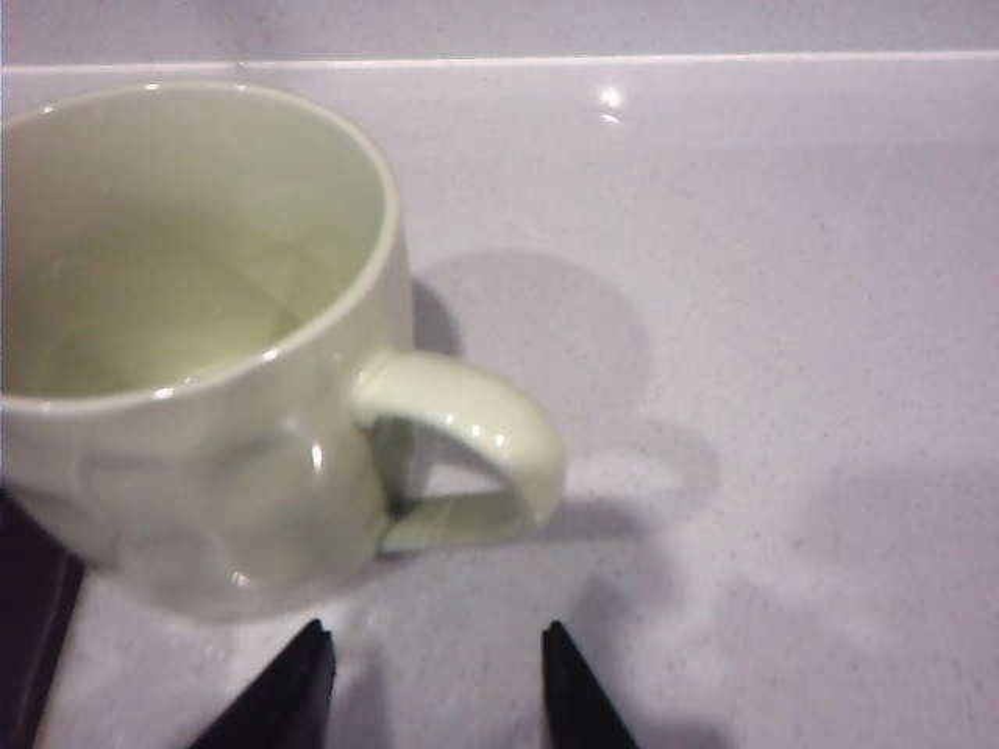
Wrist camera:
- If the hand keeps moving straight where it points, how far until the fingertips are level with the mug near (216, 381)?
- 2.4 centimetres forward.
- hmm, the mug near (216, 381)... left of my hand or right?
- Easy: left.
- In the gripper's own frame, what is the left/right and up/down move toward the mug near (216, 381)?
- Move 3.4 centimetres left and 2.7 centimetres up.
